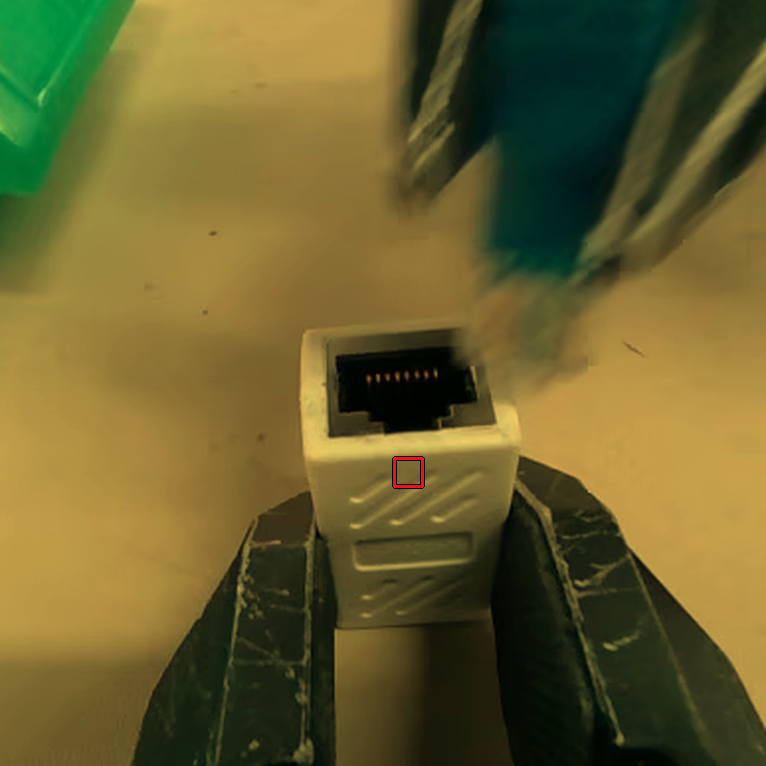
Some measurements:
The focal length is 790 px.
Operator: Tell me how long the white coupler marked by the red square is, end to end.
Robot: 3.5 centimeters
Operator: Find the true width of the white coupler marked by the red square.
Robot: 2.0 centimeters
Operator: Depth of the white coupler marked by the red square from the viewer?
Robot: 7.6 centimeters
